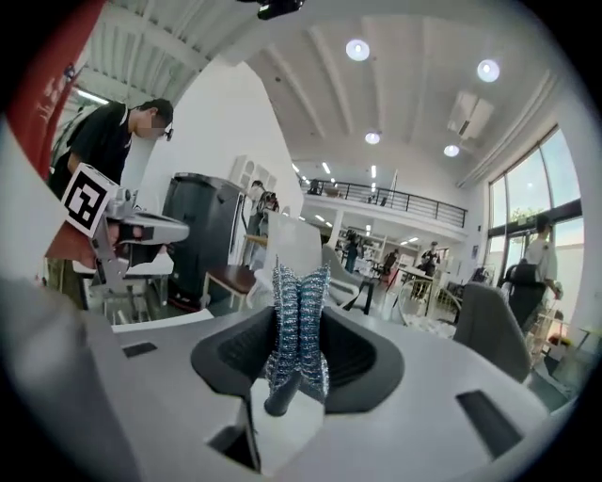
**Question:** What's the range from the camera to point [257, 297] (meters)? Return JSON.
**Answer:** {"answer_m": 0.72}

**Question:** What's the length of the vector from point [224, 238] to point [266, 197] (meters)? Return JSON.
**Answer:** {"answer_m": 0.95}

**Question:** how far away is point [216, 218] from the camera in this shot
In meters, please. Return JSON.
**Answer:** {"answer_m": 0.96}

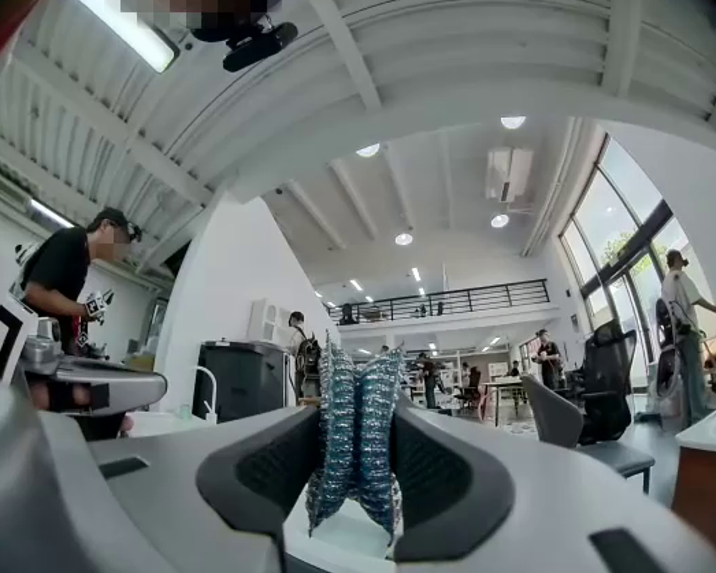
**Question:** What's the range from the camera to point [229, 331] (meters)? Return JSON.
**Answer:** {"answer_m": 2.18}

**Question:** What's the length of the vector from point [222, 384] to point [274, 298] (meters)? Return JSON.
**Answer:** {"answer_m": 2.01}

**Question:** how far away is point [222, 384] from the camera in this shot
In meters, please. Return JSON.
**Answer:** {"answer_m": 1.11}

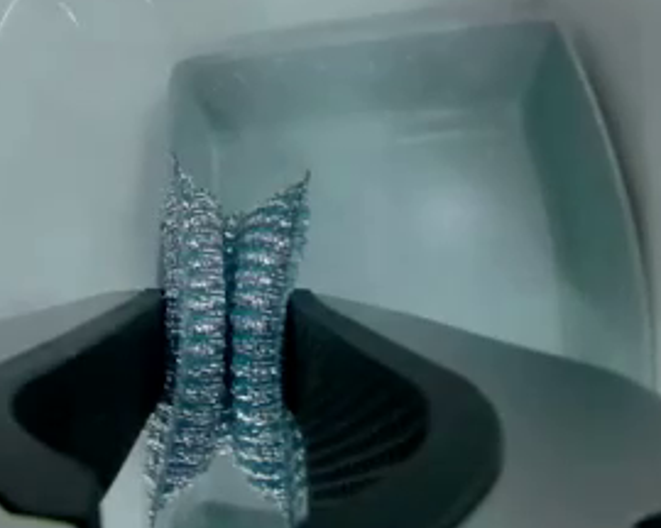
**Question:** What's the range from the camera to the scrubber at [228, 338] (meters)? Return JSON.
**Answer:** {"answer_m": 0.09}

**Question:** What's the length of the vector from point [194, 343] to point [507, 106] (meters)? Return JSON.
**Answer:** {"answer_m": 0.16}

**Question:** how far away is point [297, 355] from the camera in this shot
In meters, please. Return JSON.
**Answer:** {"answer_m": 0.10}

